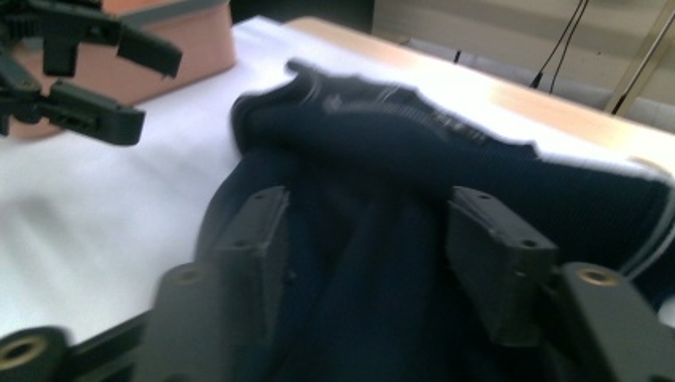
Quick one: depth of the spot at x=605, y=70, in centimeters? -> Maybe 116.7 centimeters.
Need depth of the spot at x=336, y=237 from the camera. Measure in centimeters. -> It's about 19.8 centimeters away.
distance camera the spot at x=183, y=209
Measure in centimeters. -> 26.0 centimeters, roughly.
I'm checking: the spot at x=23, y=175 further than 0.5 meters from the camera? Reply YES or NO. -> NO.
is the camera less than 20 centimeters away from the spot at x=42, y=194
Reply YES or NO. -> NO.
